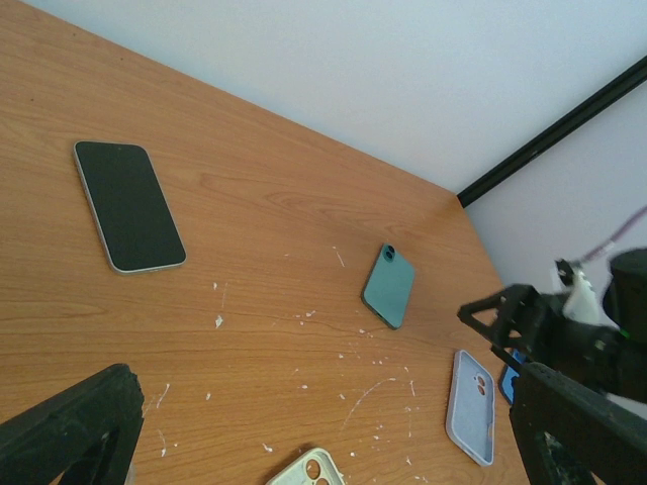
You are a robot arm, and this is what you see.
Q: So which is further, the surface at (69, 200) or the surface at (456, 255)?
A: the surface at (456, 255)
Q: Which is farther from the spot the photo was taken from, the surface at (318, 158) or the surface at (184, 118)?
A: the surface at (318, 158)
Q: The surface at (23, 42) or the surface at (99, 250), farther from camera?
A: the surface at (23, 42)
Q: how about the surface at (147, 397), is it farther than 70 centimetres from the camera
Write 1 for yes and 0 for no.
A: 0
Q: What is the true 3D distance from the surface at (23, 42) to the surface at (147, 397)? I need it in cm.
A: 39.6 centimetres
